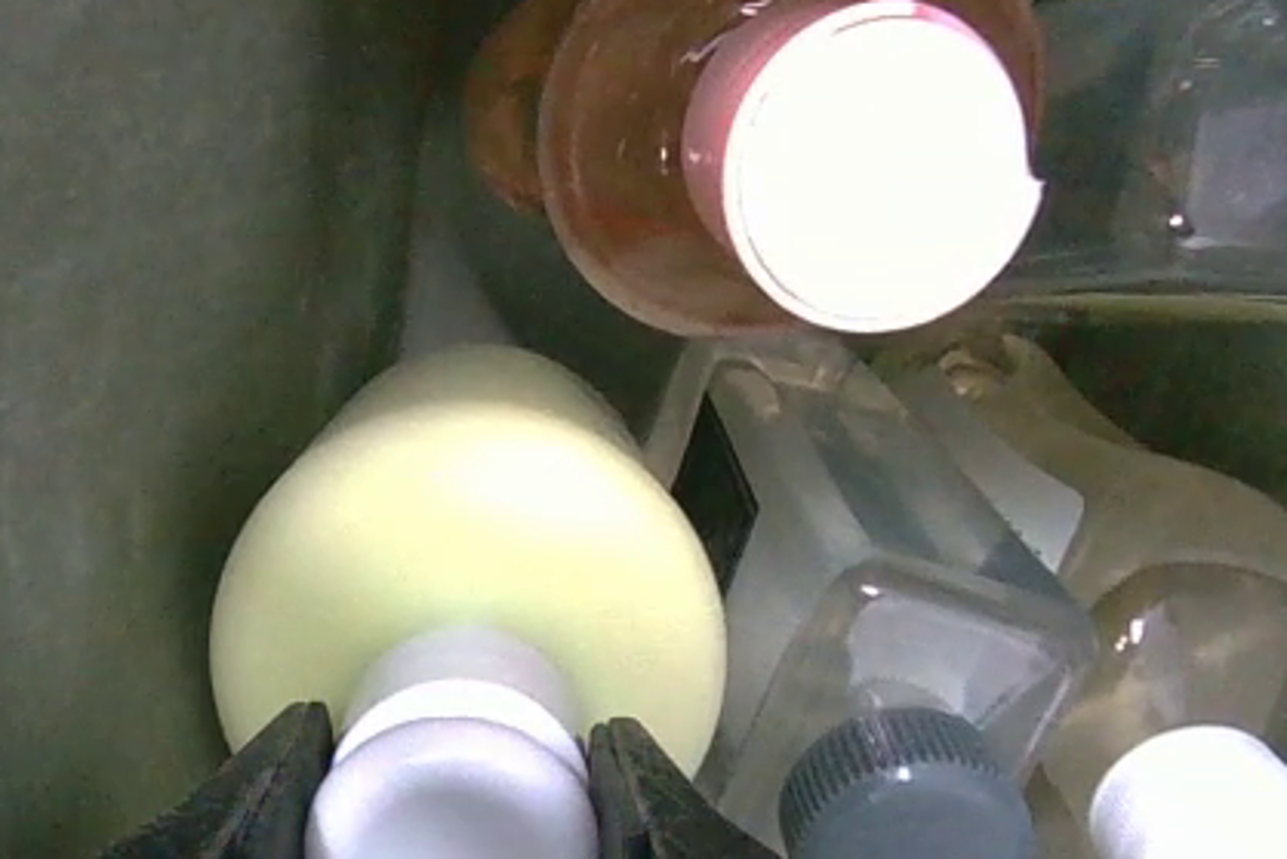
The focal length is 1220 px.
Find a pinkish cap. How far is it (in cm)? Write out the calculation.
Position in the image: (857, 170)
Endpoints: (862, 4), (862, 330)
Size in the image = 330 - 4 = 326 px
Real size ≈ 2.9 cm
Distance = focal length * real size / size in the image = 1220 * 2.9 / 326 = 10.9 cm
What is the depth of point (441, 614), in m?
0.163
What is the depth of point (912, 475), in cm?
22.5
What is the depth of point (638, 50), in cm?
13.7
